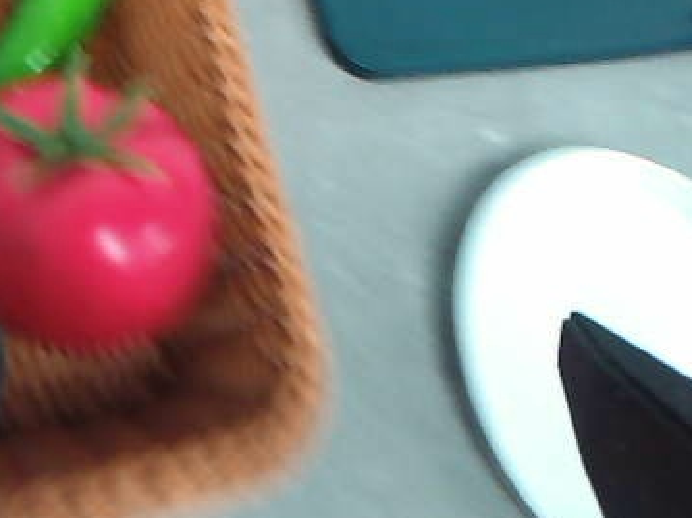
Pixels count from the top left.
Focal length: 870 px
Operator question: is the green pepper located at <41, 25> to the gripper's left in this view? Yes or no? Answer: yes
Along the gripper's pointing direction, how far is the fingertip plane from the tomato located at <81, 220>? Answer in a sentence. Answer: The forward offset of the tomato located at <81, 220> from the gripper's fingertips along the gripper's axis is 108 millimetres.
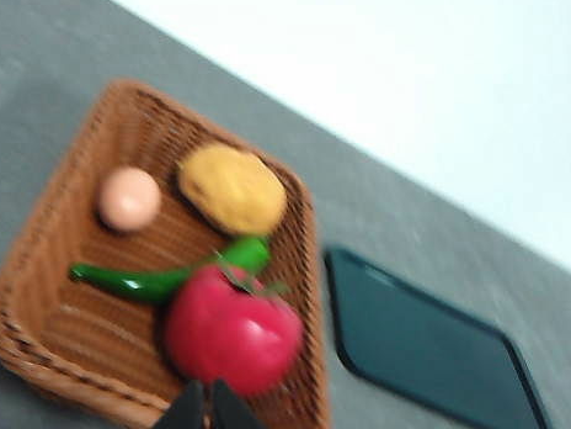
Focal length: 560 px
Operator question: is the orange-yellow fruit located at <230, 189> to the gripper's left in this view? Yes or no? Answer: no
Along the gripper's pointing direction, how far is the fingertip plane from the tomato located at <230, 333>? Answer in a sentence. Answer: The forward offset of the tomato located at <230, 333> from the gripper's fingertips along the gripper's axis is 164 millimetres.
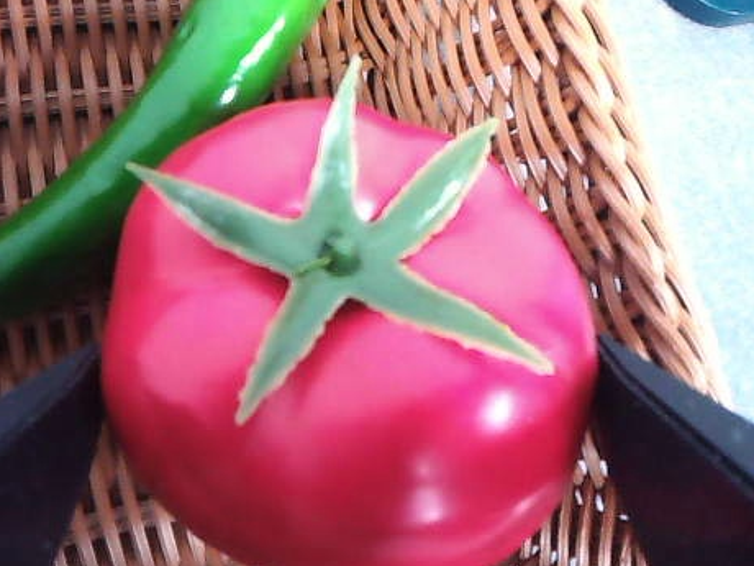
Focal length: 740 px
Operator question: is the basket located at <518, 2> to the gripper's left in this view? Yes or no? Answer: no
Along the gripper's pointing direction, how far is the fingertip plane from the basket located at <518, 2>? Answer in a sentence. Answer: The forward offset of the basket located at <518, 2> from the gripper's fingertips along the gripper's axis is 52 millimetres.
